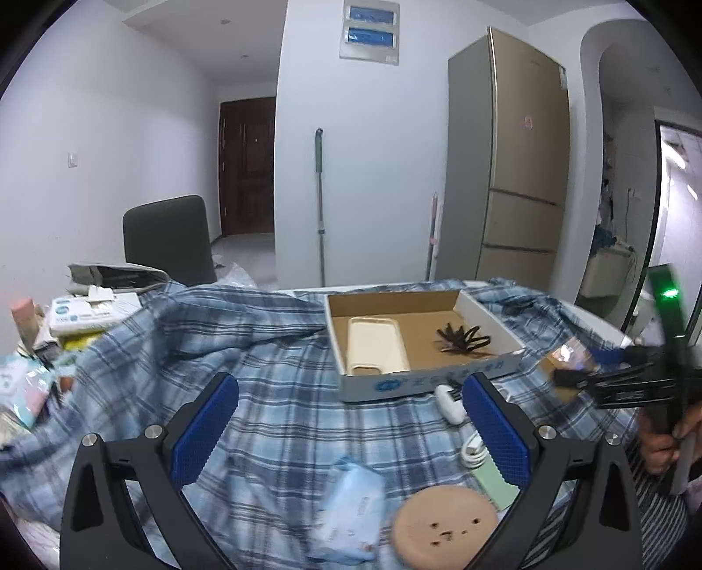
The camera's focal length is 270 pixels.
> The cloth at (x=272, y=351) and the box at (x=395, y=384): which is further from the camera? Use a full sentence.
Comparing the cloth at (x=272, y=351) with the box at (x=395, y=384), the object at greater depth is the cloth.
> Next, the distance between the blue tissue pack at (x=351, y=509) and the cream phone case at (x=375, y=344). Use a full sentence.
Between the blue tissue pack at (x=351, y=509) and the cream phone case at (x=375, y=344), the distance is 0.241m.
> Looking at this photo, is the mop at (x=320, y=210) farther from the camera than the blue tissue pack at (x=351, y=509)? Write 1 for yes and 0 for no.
1
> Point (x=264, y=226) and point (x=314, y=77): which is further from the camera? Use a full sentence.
Of point (x=264, y=226) and point (x=314, y=77), the one sitting further away is point (x=264, y=226).
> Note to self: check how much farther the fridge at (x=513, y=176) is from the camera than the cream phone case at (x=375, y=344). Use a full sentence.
The fridge at (x=513, y=176) is more remote from the camera than the cream phone case at (x=375, y=344) by 0.567m.
